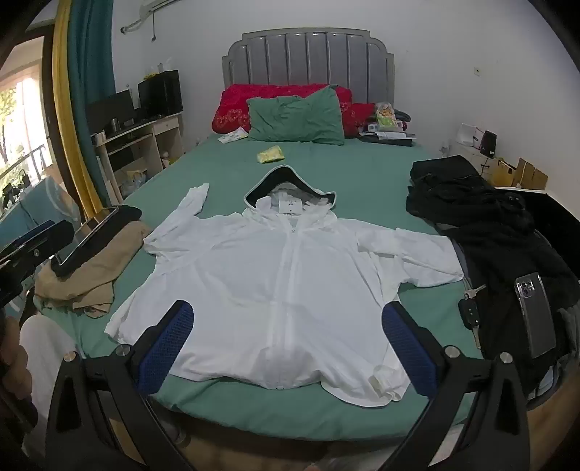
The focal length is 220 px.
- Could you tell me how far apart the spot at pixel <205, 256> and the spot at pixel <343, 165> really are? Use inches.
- 26.4 inches
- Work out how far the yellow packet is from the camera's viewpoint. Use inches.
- 36.7 inches
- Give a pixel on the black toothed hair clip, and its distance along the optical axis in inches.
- I can't see the black toothed hair clip here.
